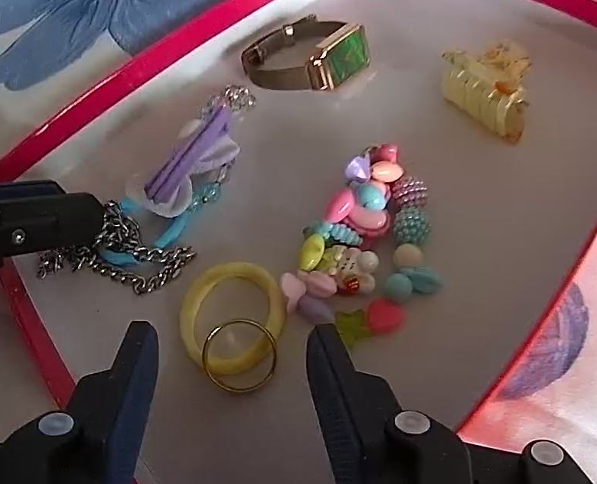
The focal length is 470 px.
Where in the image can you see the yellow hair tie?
(231,301)

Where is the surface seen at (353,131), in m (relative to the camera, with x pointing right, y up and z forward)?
(0.024, 0.046, 0.197)

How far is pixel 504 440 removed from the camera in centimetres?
12.0

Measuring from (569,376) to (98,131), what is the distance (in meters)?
0.230

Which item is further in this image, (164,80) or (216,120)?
(164,80)

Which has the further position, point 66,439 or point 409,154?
point 409,154

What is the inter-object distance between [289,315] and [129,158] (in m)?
0.114

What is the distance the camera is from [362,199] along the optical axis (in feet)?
0.508

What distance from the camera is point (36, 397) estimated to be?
136 millimetres

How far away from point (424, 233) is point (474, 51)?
0.387 feet

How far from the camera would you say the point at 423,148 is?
0.186 meters

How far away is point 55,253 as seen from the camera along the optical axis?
0.182m

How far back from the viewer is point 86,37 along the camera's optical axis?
265 millimetres

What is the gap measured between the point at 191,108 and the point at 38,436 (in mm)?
184

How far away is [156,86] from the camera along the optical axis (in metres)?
0.229

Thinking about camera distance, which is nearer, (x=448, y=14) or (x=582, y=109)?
(x=582, y=109)

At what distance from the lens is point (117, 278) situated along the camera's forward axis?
0.564ft

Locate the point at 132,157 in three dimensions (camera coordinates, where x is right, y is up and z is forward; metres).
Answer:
(-0.077, 0.040, 0.209)
